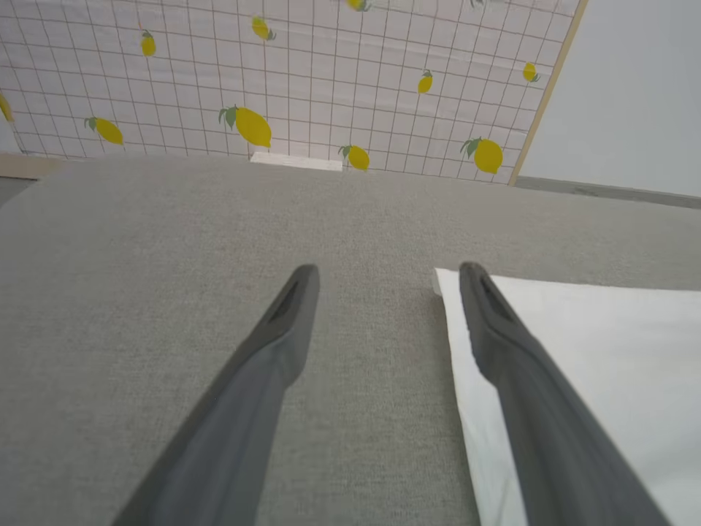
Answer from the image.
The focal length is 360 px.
For the spot at pixel (332,326) versus the spot at pixel (348,128), closer to the camera is the spot at pixel (332,326).
Given the spot at pixel (285,346) and the spot at pixel (345,443), the farther one from the lens is the spot at pixel (345,443).
In camera coordinates, the spot at pixel (350,106) has a depth of 828 mm.
Measured from the camera, the spot at pixel (380,463) is 175 mm away.
The depth of the spot at pixel (26,259) is 269 mm.
